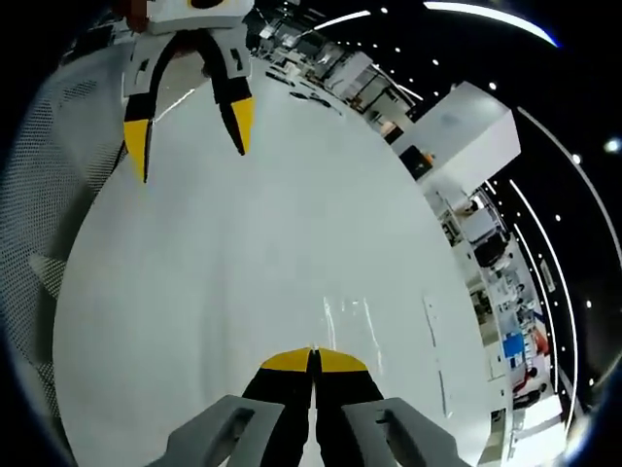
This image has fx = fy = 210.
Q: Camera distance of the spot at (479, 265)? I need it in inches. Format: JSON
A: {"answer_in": 66}
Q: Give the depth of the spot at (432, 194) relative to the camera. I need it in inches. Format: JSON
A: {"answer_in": 90}
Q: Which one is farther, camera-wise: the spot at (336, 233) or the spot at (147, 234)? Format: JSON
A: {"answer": "spot at (336, 233)"}
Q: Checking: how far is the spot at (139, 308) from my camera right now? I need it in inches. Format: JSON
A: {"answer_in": 5}
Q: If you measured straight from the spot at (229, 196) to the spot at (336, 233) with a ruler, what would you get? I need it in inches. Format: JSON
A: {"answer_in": 7}
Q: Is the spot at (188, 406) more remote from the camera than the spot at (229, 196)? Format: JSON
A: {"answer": false}
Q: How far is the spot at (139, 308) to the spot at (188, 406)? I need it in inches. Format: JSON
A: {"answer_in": 3}
